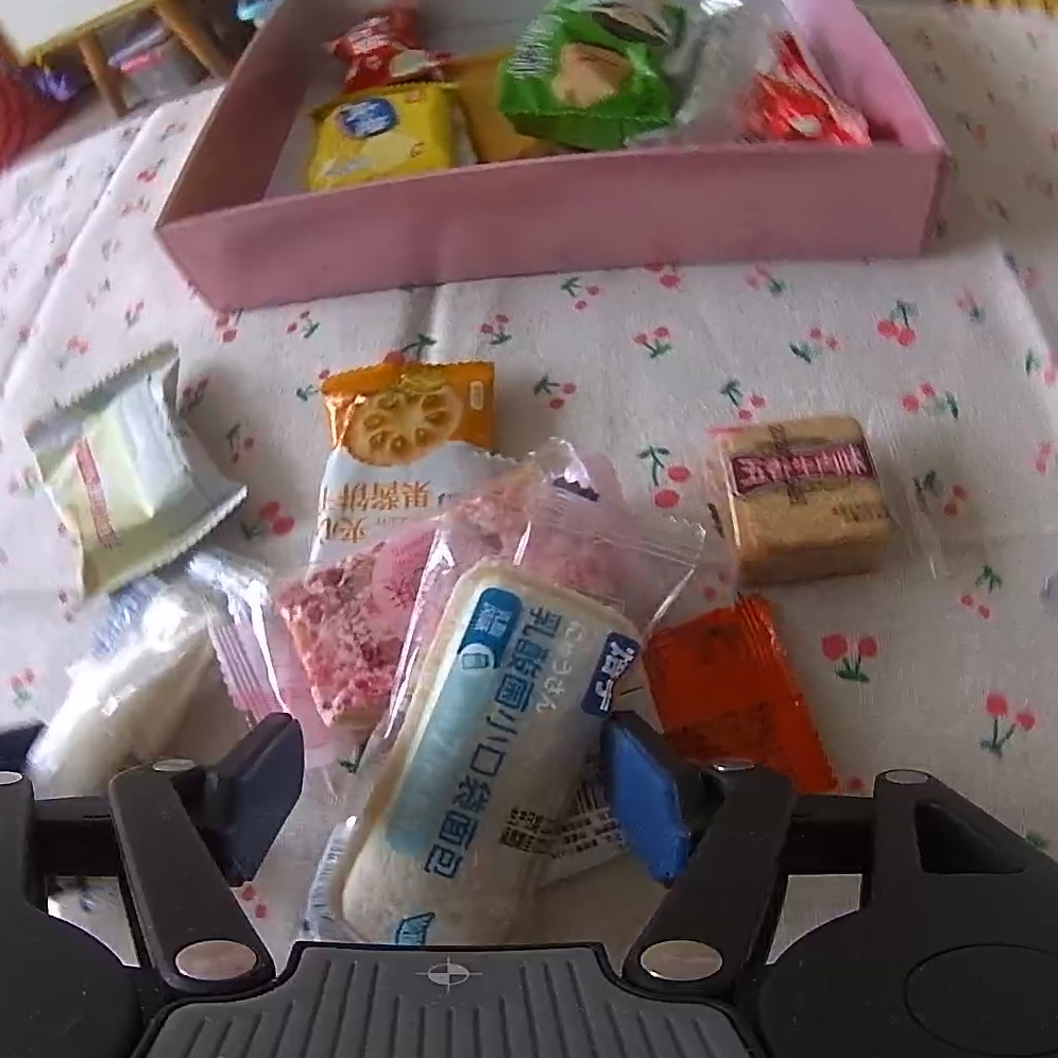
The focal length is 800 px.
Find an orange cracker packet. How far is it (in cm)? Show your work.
Position in the image: (409, 430)
Opposite edges: (325, 466), (493, 437)
Size in the image = sqrt((493 - 325)**2 + (466 - 437)**2) = 170 px
True size ~ 4.5 cm
Depth = focal length * true size / size in the image = 800 * 4.5 / 170 = 21.2 cm
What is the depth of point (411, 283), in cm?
25.1
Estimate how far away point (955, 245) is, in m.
0.21
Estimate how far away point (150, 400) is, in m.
0.24
